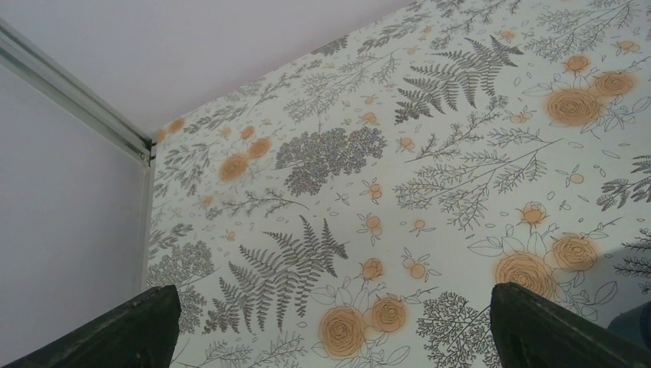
[INFO] camera depth of the surface at x=316, y=148: 38.4 centimeters
[INFO] the surface at x=536, y=280 range from camera: 24.3 centimeters
[INFO] distance camera to the surface at x=393, y=80: 39.8 centimeters
[INFO] nearer the camera, the surface at x=352, y=303 or the surface at x=144, y=330: the surface at x=144, y=330
